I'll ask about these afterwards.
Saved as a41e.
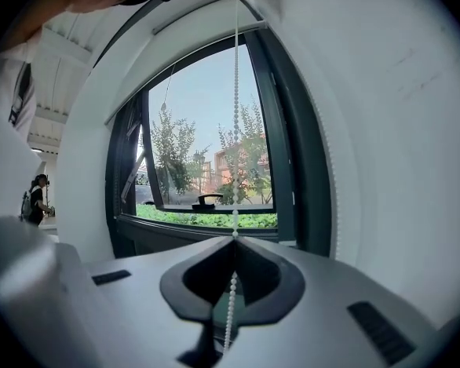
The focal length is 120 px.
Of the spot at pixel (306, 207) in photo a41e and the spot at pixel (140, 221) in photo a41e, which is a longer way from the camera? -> The spot at pixel (140, 221) in photo a41e
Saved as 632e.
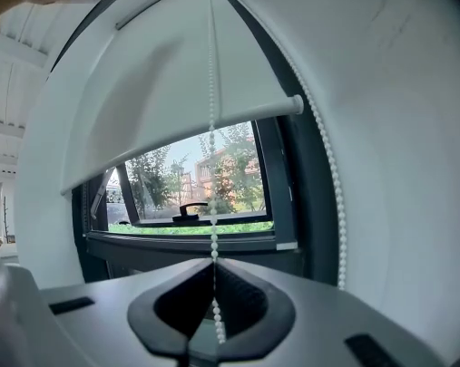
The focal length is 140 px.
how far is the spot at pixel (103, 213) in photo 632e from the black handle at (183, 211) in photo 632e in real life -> About 38.2 cm
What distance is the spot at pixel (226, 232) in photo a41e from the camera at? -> About 24.5 cm
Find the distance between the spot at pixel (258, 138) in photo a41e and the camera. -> About 40.4 cm
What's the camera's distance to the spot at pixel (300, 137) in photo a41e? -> About 16.3 cm
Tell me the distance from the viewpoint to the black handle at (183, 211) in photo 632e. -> About 50.7 cm
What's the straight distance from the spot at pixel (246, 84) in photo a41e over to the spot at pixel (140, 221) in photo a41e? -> About 64.0 cm
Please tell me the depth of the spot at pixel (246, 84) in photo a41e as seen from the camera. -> About 37.1 cm
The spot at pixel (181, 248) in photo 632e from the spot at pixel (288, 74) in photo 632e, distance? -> About 36.0 cm
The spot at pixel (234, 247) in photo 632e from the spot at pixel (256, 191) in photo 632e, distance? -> About 25.7 cm
